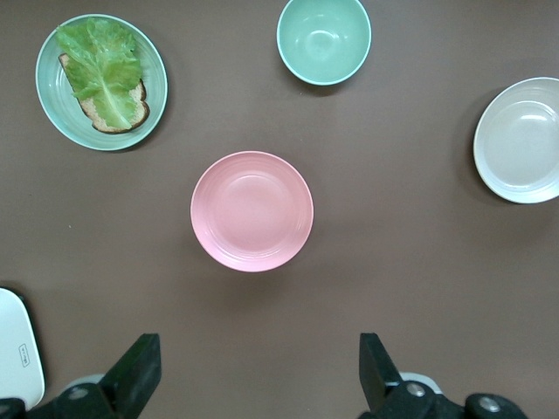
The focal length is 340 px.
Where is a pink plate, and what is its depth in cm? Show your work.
Position in the image: (251, 209)
Edges: (190, 211), (313, 211)
Span in pixels = 313 - 190 = 123 px
Physical span ≈ 19.6 cm
Depth = focal length × physical span / span in pixels = 340 × 19.6 / 123 = 54.2 cm
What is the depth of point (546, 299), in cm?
59.6
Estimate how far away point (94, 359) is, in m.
0.608
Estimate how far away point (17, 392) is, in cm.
53.9
